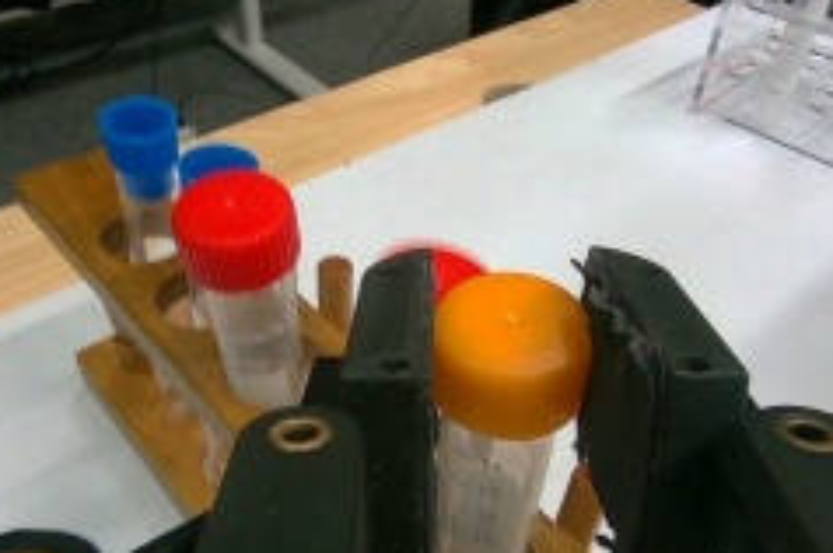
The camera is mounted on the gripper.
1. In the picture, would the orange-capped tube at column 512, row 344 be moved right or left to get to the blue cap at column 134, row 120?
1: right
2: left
2
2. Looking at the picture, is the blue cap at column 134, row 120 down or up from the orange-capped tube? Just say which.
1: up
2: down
1
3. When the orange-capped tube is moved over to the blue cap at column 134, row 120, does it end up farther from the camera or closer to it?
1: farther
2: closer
1
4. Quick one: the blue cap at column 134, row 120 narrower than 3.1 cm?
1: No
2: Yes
2
